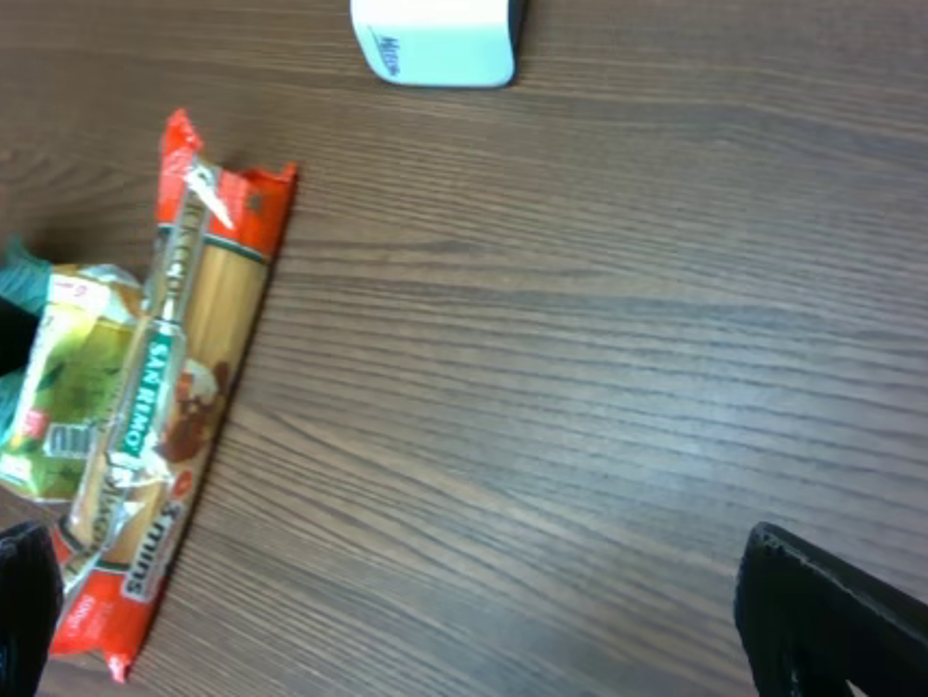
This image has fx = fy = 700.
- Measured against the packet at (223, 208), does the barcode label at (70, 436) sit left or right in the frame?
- left
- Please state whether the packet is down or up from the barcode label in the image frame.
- up
